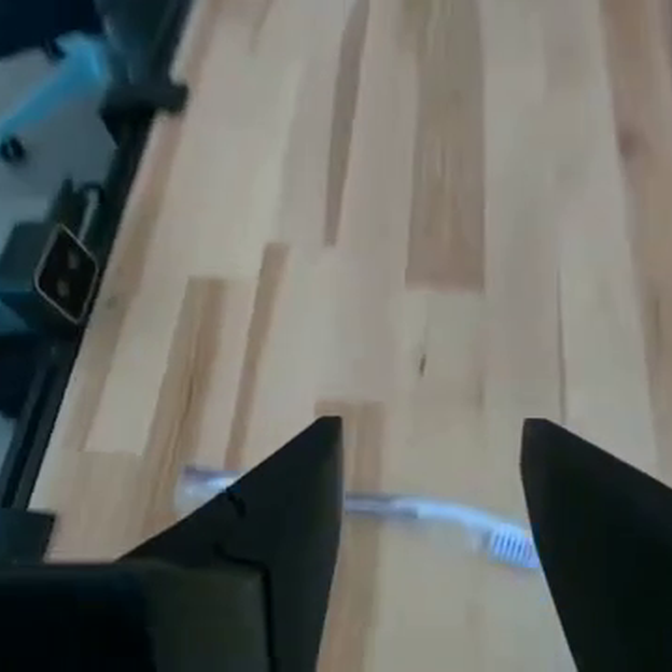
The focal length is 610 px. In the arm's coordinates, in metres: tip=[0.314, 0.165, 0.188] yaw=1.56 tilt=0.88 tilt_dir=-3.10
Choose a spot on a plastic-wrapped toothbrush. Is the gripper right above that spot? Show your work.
Plastic-wrapped toothbrush: at (501, 538)
Where the gripper would land: (421, 588)
Gap right in the image ≈ 0.038 m
Gap up in the image ≈ 0.020 m
Image right, in the arm's axes = (cos(yaw), sin(yaw)) = (cos(1.56), sin(1.56)) = (0.011, 1.000)
Image up, in the arm's axes = (-sin(yaw), cos(yaw)) = (-1.000, 0.011)
Move = gap right × image right + gap up × image up = 0.038 × (0.011, 1.000) + 0.020 × (-1.000, 0.011) = (-0.020, 0.038) m
New position = tip + move = (0.314, 0.165) + (-0.020, 0.038) = (0.294, 0.203) m
Distance to move = √((-0.020)² + 0.038²) = 0.043 m
Lined up (within 0.02 m)? 0.043 ≥ 0.02, so no
